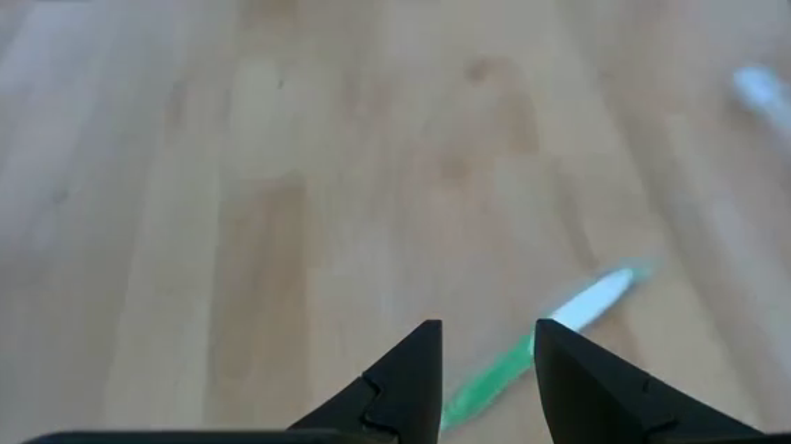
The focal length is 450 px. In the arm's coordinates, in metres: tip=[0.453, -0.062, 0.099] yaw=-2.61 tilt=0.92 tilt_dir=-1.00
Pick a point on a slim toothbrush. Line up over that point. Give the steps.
Slim toothbrush: at (765, 92)
Where the gripper would land: (480, 424)
Offset right in the picture ≈ 0.179 m
Offset up in the picture ≈ 0.187 m
Picture right, in the arm's axes = (cos(yaw), sin(yaw)) = (cos(-2.61), sin(-2.61)) = (-0.862, -0.507)
Picture up, in the arm's axes = (-sin(yaw), cos(yaw)) = (0.507, -0.862)
Move = offset right × picture right + offset up × picture up = 0.179 × (-0.862, -0.507) + 0.187 × (0.507, -0.862) = (-0.059, -0.252) m
Goal = tip + move = (0.453, -0.062) + (-0.059, -0.252) = (0.394, -0.314) m
Length of the move = √((-0.059)² + (-0.252)²) = 0.259 m
Already lined up (within 0.02 m)? 0.259 ≥ 0.02, so no
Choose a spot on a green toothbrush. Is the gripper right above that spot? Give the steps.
Green toothbrush: at (588, 306)
Where the gripper would land: (480, 424)
Offset right in the picture ≈ 0.051 m
Offset up in the picture ≈ 0.050 m
Picture right, in the arm's axes = (cos(yaw), sin(yaw)) = (cos(-2.61), sin(-2.61)) = (-0.862, -0.507)
Picture up, in the arm's axes = (-sin(yaw), cos(yaw)) = (0.507, -0.862)
Move = offset right × picture right + offset up × picture up = 0.051 × (-0.862, -0.507) + 0.050 × (0.507, -0.862) = (-0.019, -0.069) m
Goal = tip + move = (0.453, -0.062) + (-0.019, -0.069) = (0.434, -0.131) m
Length of the move = √((-0.019)² + (-0.069)²) = 0.072 m
Lined up (within 0.02 m)? 0.072 ≥ 0.02, so no
